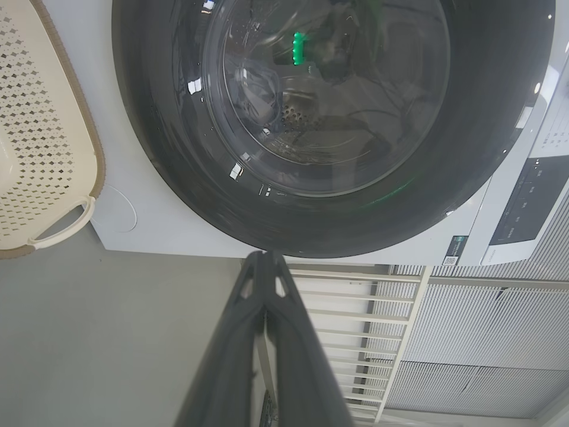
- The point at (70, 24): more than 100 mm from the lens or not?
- Yes.
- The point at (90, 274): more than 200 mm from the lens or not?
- Yes.
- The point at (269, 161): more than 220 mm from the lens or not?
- Yes.
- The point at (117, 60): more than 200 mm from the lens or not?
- Yes.
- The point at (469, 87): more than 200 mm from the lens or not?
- Yes.
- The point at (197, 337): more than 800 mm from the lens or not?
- Yes.
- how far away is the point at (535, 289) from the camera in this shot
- Its depth is about 1145 mm.
